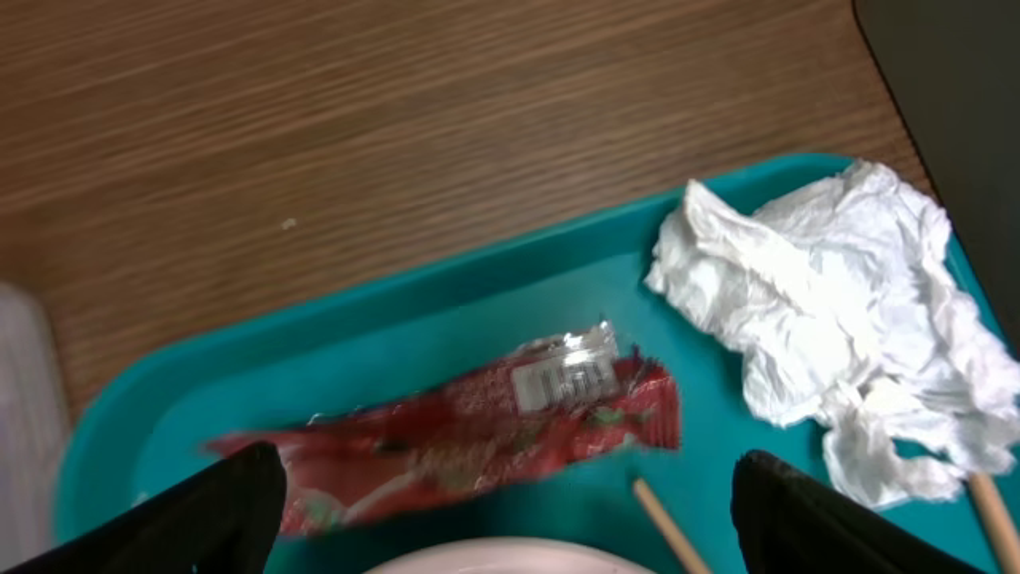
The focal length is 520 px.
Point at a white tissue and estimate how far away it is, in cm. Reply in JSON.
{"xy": [813, 279], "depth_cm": 15.0}
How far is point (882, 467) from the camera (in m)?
0.153
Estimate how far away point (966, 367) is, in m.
0.151
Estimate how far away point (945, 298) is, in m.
0.149
